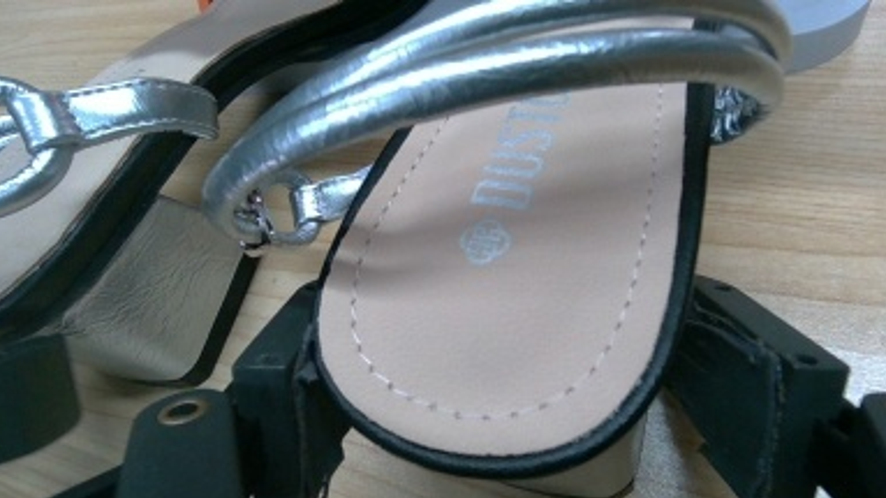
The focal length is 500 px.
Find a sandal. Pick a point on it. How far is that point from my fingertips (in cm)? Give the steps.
Where the fingertips would meet: pixel (508, 306), depth: about 11.2 cm
Sandal: pixel (507, 269), depth: about 6.5 cm
Forward = object depth - fingertip depth = 6.5 - 11.2 = -4.7 cm
Right of the fingertips: about -0.4 cm
Down from the fingertips: about -0.7 cm
Straight-line distance = sqrt(forward^2 + right^2 + down^2) = sqrt((-4.7)^2 + (-0.4)^2 + (-0.7)^2) = 4.8 cm
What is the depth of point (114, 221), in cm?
11.1
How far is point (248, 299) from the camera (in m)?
0.15
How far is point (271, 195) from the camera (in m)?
0.17
